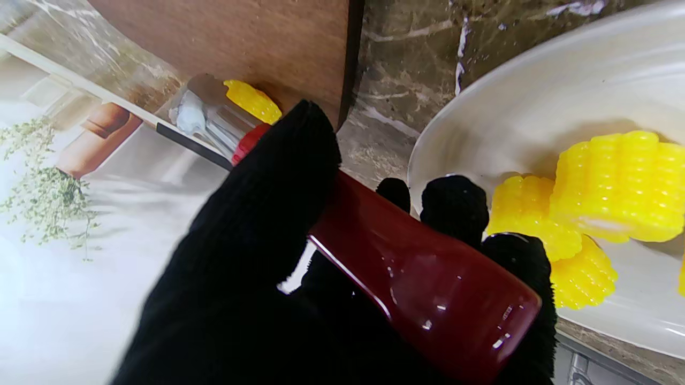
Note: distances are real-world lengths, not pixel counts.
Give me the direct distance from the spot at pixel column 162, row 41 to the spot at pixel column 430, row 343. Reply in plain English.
Taking depth into account, the spot at pixel column 162, row 41 and the spot at pixel column 430, row 343 are 28.8 centimetres apart.
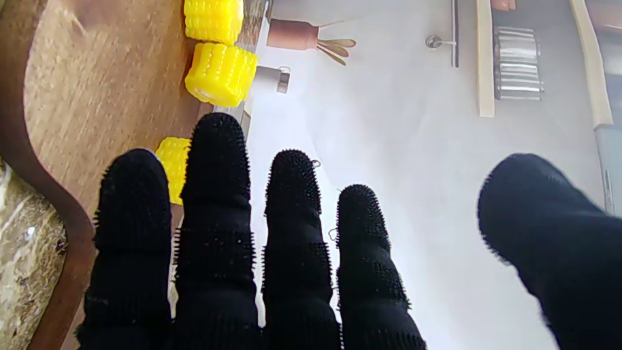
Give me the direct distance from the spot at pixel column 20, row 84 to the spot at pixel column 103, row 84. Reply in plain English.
Taking depth into account, the spot at pixel column 20, row 84 and the spot at pixel column 103, row 84 are 5.1 centimetres apart.
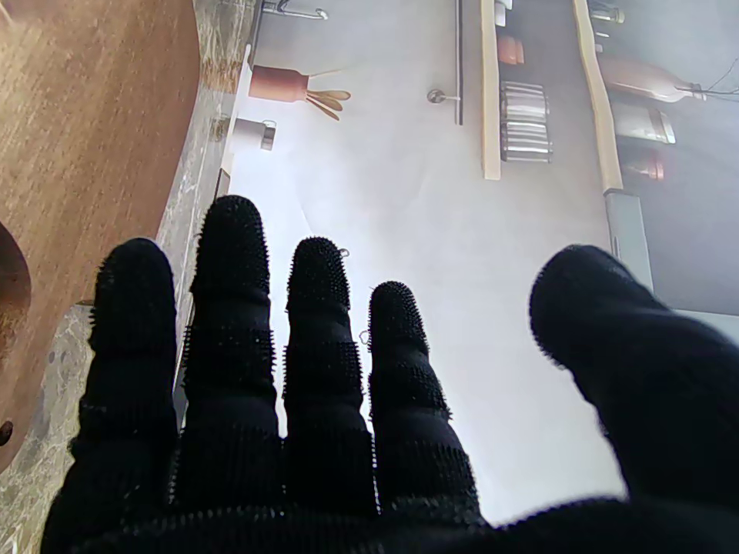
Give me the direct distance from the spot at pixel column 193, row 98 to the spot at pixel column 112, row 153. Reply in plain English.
Taking depth into account, the spot at pixel column 193, row 98 and the spot at pixel column 112, row 153 are 16.5 centimetres apart.
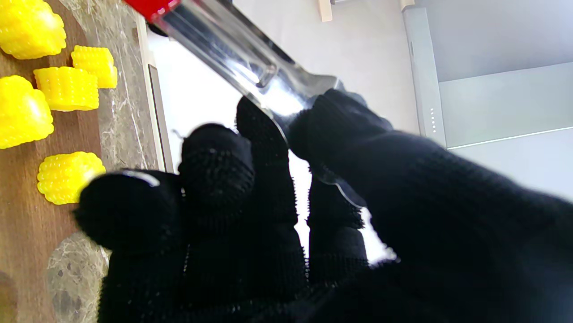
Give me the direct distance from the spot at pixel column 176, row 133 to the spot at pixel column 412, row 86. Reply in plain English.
Taking depth into account, the spot at pixel column 176, row 133 and the spot at pixel column 412, row 86 are 59.9 centimetres apart.
